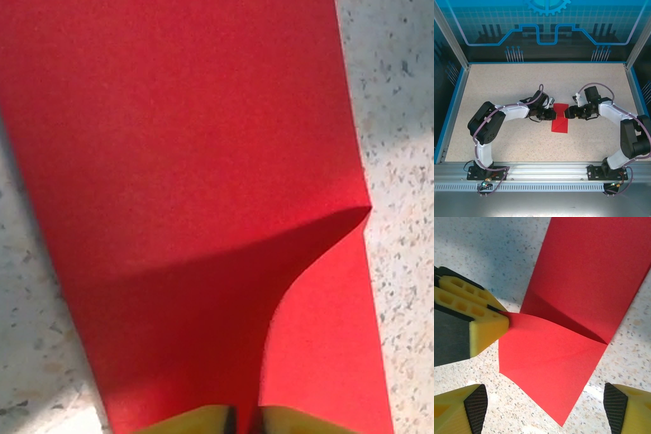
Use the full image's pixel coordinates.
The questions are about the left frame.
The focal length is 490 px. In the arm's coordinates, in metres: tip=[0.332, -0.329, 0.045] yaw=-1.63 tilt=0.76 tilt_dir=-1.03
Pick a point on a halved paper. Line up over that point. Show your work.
Halved paper: at (177, 135)
Going straight down, the gripper lands at: (168, 385)
Gap right in the picture ≈ 0.003 m
Gap up in the picture ≈ 0.058 m
Picture right, in the arm's axes = (cos(yaw), sin(yaw)) = (cos(-1.63), sin(-1.63)) = (-0.059, -0.998)
Picture up, in the arm's axes = (-sin(yaw), cos(yaw)) = (0.998, -0.059)
Move = gap right × picture right + gap up × picture up = 0.003 × (-0.059, -0.998) + 0.058 × (0.998, -0.059) = (0.058, -0.006) m
Target = tip + move = (0.332, -0.329) + (0.058, -0.006) = (0.390, -0.335) m
Length of the move = √(0.058² + (-0.006)²) = 0.058 m
Lined up already (within 0.02 m)? 0.058 ≥ 0.02, so no
